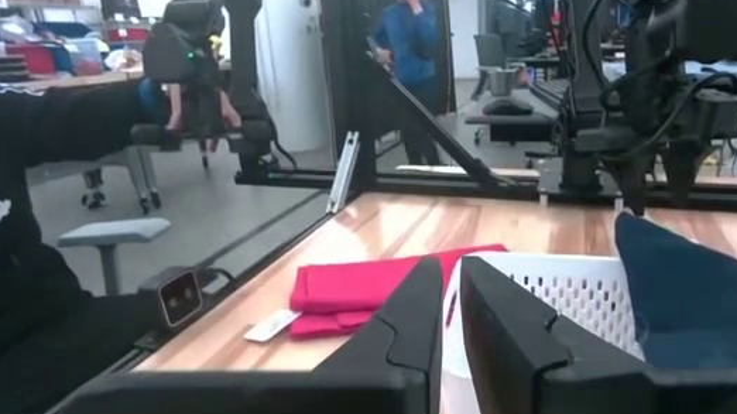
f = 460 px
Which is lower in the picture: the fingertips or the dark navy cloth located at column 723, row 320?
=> the dark navy cloth located at column 723, row 320
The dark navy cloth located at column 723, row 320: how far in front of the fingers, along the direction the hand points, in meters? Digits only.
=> 0.129
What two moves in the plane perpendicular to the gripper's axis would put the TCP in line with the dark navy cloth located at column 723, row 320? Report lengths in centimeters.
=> right by 17.6 / down by 10.7
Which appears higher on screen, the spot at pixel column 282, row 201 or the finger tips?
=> the spot at pixel column 282, row 201
